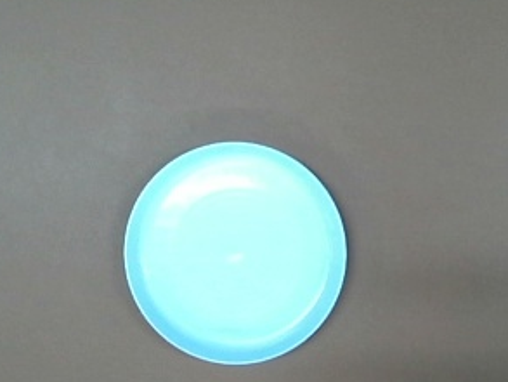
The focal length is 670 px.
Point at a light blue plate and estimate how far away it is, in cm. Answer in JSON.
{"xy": [233, 243], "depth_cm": 57.5}
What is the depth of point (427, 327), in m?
0.585
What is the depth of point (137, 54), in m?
0.565
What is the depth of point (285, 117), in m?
0.568
